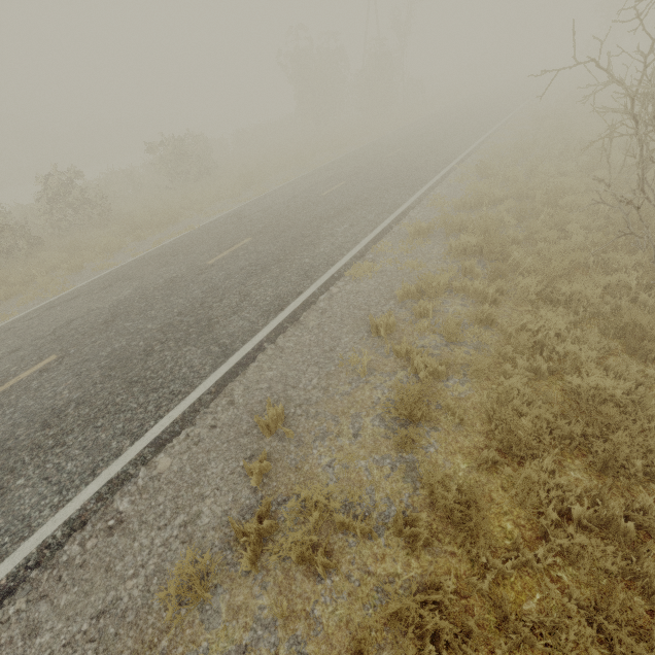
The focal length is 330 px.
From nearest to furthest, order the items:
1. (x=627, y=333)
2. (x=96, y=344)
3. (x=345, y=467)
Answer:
(x=345, y=467) < (x=627, y=333) < (x=96, y=344)

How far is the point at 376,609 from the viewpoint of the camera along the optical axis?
2.98 metres

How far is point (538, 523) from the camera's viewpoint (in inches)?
134

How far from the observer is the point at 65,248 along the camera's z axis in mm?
12450

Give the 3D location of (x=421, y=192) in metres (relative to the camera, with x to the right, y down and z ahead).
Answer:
(3.30, -4.74, 11.55)

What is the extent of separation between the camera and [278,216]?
38.0ft

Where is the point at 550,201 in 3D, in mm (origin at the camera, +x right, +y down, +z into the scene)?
(5939, -3361, 8783)

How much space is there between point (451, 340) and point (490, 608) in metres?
3.39

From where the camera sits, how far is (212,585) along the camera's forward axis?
328cm

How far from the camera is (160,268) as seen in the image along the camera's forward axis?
377 inches

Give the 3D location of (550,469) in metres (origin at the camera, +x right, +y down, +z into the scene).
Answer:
(2.30, 1.46, 3.40)

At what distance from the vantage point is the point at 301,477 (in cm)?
403

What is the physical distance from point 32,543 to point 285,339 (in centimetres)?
425

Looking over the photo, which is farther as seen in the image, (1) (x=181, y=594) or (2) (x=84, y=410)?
(2) (x=84, y=410)

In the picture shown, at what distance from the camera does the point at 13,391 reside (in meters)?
5.93

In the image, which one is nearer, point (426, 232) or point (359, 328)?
point (359, 328)

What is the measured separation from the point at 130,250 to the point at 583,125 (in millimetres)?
19651

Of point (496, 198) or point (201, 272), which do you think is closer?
point (201, 272)

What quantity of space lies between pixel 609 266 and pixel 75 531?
9.56 meters

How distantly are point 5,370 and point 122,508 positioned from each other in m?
4.78

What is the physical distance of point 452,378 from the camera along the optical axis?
493 centimetres

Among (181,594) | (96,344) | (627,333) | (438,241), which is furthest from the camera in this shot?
(438,241)
